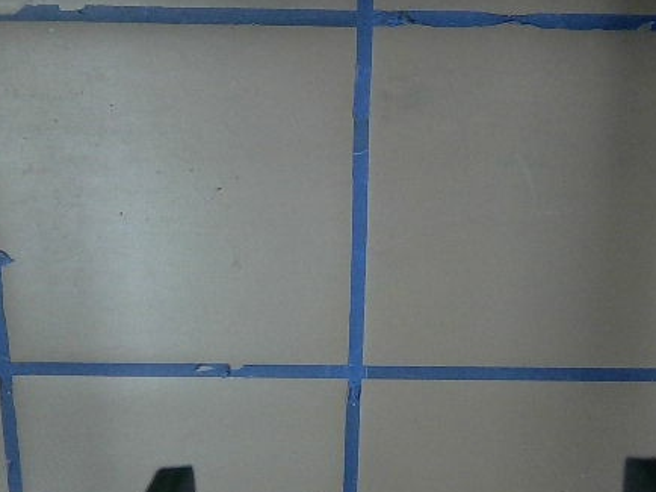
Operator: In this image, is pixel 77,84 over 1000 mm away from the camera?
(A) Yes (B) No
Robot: (B) No
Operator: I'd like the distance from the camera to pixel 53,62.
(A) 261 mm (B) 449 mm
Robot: (B) 449 mm
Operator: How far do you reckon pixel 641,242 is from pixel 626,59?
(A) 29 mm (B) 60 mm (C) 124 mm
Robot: (C) 124 mm
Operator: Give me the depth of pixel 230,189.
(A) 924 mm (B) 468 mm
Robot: (B) 468 mm
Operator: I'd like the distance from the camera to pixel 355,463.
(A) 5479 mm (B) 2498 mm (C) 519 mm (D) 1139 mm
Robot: (C) 519 mm
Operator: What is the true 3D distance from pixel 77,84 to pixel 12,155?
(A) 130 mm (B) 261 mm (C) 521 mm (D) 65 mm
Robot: (D) 65 mm
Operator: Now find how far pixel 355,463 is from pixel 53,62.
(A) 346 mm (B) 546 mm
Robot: (A) 346 mm
